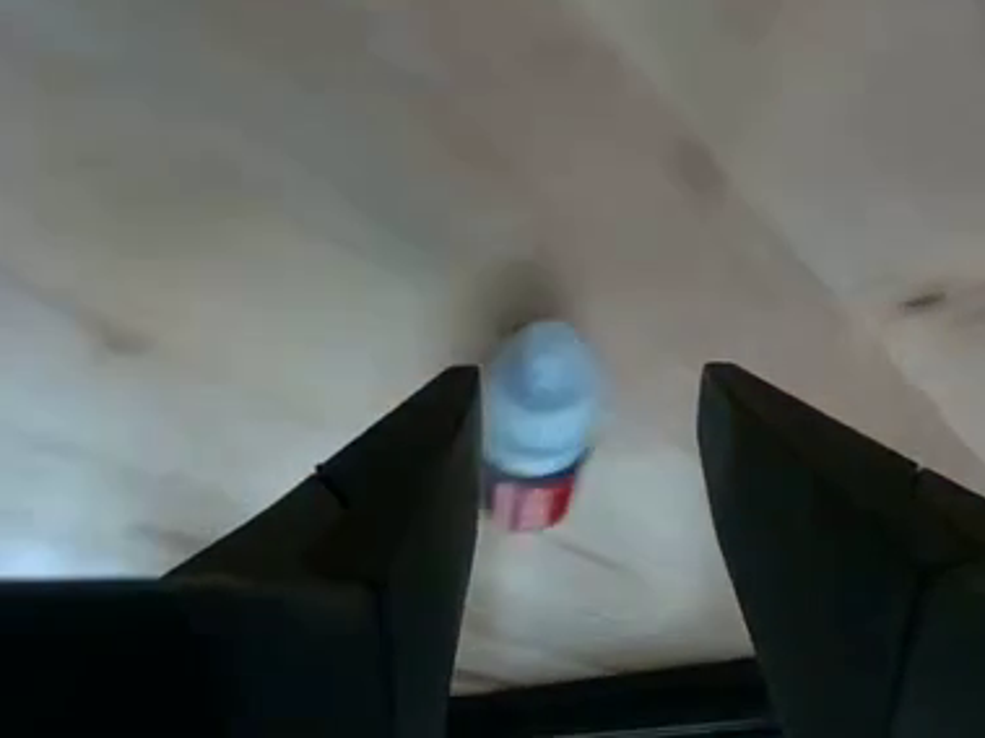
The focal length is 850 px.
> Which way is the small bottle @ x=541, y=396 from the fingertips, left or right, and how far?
Left by 0.9 cm.
